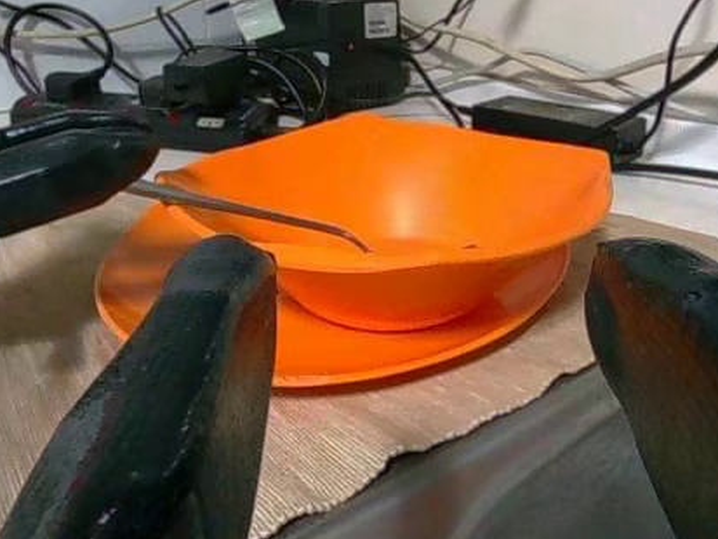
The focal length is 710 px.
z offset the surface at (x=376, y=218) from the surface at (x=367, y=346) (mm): 96
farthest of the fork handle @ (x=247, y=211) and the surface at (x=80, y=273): surface at (x=80, y=273)
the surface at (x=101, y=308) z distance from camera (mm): 307
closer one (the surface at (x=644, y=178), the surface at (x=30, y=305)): surface at (x=30, y=305)
